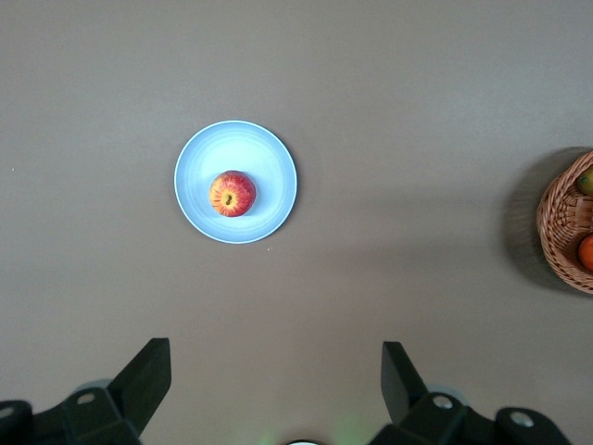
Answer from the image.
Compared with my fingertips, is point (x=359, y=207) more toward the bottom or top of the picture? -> Point (x=359, y=207) is closer to the top edge than the fingertips.
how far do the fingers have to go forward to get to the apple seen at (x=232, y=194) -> Looks like 391 mm.
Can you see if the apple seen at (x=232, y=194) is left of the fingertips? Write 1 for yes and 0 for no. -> 1
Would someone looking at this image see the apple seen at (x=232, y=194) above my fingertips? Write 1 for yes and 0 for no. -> 1.
